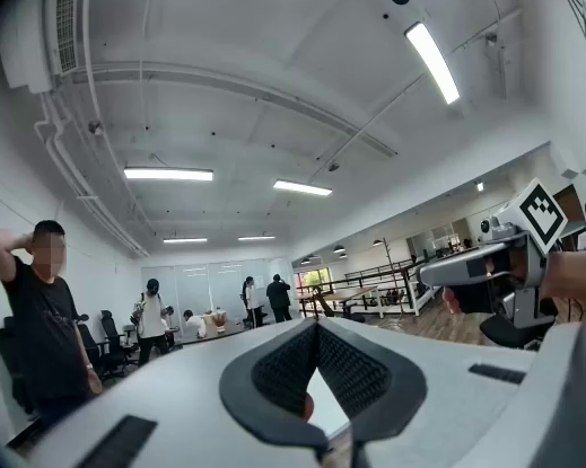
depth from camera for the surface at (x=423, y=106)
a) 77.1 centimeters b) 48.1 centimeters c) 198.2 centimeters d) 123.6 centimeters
c
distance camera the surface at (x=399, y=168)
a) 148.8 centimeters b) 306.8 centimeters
b
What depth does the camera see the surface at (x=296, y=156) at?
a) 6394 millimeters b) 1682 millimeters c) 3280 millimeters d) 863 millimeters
c
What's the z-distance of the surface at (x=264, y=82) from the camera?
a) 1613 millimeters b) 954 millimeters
a
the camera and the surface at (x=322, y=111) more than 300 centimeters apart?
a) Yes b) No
b
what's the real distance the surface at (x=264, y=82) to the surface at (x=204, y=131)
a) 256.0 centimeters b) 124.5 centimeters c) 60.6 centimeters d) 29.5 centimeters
b
